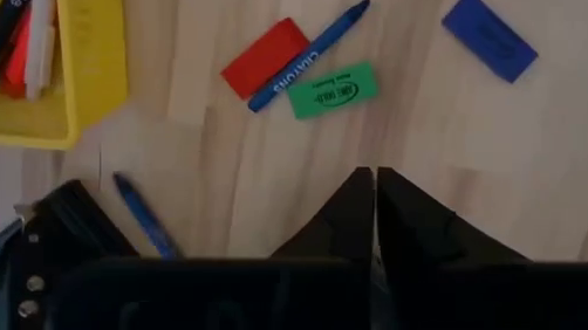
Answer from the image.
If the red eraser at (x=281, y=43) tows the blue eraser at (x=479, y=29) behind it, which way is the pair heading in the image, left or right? left
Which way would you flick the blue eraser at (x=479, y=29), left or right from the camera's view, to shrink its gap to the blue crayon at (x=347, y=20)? left
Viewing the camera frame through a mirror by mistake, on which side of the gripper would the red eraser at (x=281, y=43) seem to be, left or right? right
